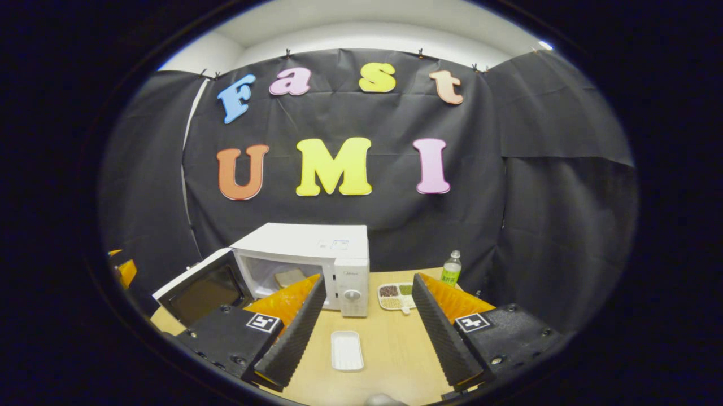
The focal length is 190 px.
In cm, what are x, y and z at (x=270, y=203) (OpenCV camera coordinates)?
(-44.1, -2.5, 77.7)

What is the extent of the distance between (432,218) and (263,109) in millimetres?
1061

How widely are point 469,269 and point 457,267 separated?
54.0cm

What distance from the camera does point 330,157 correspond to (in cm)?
80.1

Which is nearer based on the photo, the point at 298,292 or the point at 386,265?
the point at 298,292

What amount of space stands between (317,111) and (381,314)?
3.262ft

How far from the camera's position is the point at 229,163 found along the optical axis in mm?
716

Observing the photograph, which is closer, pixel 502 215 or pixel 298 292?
pixel 298 292

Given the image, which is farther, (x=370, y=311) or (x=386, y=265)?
(x=386, y=265)

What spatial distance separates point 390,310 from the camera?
50.4cm

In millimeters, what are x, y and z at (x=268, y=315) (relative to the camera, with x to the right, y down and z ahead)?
(-54, 70, 74)

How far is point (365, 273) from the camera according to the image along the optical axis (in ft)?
1.34

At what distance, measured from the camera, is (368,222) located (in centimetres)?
84.8

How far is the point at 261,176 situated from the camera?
29.55 inches

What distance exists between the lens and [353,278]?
16.19 inches

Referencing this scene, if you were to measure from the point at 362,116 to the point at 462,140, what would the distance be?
518 millimetres

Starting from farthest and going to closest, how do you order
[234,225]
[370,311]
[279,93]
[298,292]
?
[234,225], [279,93], [370,311], [298,292]

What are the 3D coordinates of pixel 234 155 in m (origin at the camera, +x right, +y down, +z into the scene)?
(-0.659, -0.302, 0.712)

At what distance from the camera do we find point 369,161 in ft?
2.65

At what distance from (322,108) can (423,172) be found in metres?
0.60

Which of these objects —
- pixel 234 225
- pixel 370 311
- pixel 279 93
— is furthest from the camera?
pixel 234 225

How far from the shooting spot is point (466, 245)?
33.99 inches

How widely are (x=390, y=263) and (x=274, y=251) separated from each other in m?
0.61
